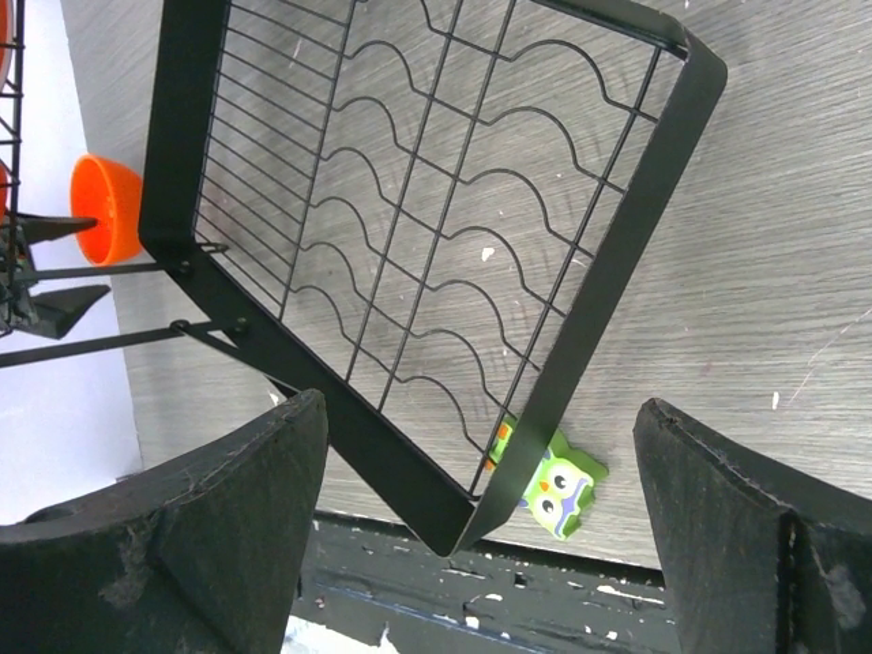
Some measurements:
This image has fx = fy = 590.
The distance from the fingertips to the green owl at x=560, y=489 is 0.21 m.
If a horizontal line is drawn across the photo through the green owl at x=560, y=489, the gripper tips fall above it.
